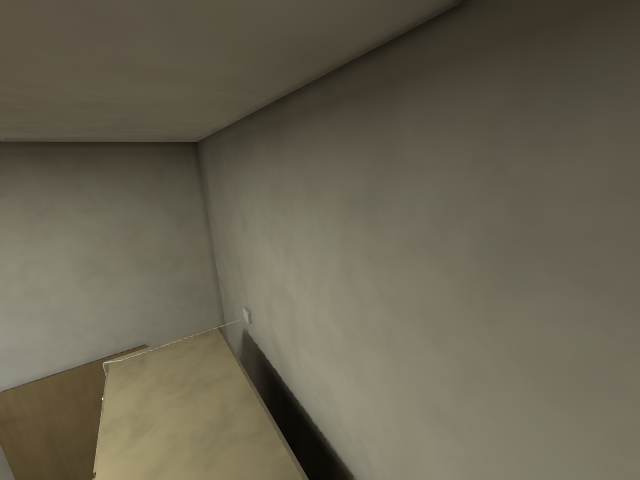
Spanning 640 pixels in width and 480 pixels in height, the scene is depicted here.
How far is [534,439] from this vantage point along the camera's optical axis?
0.363 m

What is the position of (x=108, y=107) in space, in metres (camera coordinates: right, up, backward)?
(-0.587, 0.367, -0.763)

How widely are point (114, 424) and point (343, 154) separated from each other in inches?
42.24

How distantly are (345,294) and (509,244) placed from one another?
0.389 metres

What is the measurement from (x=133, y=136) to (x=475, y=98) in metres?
1.534

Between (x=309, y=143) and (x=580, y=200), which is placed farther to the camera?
(x=309, y=143)

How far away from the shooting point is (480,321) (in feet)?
1.297

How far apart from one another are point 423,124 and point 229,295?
64.24 inches

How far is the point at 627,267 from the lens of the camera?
263 millimetres

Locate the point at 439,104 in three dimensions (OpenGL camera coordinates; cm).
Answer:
(16.8, 19.1, -38.7)

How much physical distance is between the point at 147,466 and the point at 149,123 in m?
1.099

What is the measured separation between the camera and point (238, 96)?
2.356ft

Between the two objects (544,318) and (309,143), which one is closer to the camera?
(544,318)

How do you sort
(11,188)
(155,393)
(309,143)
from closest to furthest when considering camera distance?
(309,143), (155,393), (11,188)

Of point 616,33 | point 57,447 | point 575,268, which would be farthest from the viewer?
point 57,447

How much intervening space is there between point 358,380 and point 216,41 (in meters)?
0.749

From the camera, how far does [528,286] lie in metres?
0.336

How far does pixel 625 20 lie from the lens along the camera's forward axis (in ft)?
0.777

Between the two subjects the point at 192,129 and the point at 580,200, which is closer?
the point at 580,200

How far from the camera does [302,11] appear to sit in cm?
34.1

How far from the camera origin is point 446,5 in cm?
34.4

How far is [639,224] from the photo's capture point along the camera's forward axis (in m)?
0.252

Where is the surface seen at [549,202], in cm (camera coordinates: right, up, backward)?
(25.3, 4.1, -30.4)
